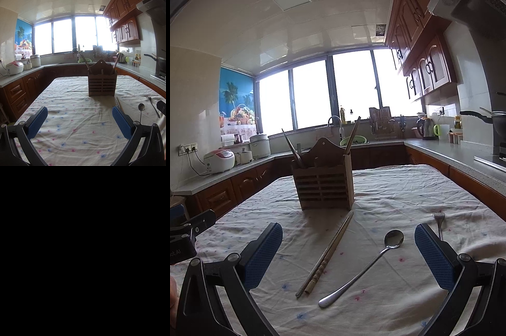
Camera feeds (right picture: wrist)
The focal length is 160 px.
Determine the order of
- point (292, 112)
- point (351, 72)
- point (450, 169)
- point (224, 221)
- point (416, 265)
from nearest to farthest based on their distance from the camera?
point (416, 265)
point (224, 221)
point (450, 169)
point (351, 72)
point (292, 112)

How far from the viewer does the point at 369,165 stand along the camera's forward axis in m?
1.571

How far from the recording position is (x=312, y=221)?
1.175ft

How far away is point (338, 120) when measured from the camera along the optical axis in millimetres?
2139

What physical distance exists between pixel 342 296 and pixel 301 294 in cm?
5.6

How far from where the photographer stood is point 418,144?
1.148 metres

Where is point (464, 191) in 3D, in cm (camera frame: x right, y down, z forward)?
(36.6, 6.4, 34.9)

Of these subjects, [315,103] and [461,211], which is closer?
[461,211]

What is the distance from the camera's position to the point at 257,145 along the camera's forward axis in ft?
5.840

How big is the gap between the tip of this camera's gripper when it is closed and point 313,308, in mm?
132

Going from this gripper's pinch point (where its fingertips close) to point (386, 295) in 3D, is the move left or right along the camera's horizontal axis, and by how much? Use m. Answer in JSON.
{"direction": "right", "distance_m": 0.048}

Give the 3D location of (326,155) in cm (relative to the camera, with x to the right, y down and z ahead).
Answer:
(-3.2, -3.4, 44.0)

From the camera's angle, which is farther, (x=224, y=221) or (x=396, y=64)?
(x=396, y=64)

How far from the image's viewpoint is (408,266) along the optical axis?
0.591 feet

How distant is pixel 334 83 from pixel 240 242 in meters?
2.371

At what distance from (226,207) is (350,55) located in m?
2.529

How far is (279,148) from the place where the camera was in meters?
2.354

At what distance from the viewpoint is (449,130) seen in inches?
45.70

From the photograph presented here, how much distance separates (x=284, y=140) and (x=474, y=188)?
236.9cm

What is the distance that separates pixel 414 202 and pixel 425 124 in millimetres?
1388

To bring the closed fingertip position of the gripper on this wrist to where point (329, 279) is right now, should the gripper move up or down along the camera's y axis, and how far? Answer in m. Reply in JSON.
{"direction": "down", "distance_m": 0.112}

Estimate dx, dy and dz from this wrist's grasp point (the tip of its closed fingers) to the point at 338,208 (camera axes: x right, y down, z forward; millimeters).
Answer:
(-6, 61, 275)

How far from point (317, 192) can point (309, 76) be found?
2398mm

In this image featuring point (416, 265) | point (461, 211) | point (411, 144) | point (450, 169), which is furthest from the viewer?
point (411, 144)

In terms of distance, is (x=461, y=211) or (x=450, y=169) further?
(x=450, y=169)

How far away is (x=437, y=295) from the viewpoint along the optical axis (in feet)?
0.370

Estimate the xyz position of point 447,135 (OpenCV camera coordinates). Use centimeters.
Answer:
(98.3, -31.2, 117.7)
